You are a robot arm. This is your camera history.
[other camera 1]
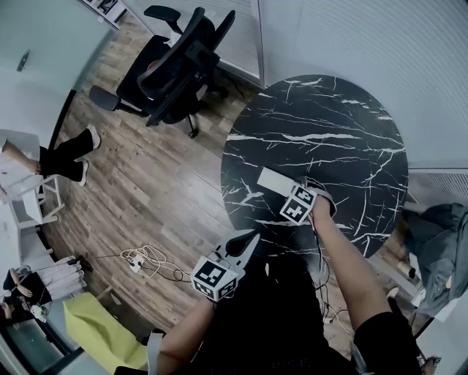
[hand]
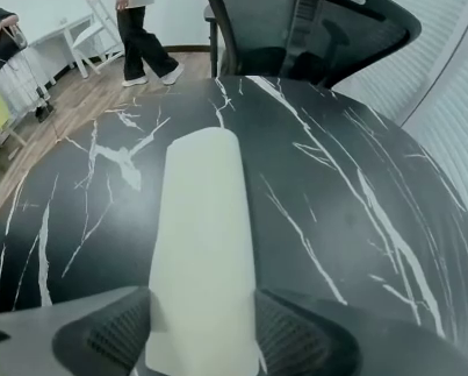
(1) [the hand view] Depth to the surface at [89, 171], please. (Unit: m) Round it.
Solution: 0.14
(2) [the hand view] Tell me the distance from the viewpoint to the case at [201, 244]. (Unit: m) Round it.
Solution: 0.10
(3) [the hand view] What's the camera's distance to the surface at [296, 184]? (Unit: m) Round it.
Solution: 0.16
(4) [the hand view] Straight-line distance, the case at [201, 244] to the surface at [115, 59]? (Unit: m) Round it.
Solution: 2.90
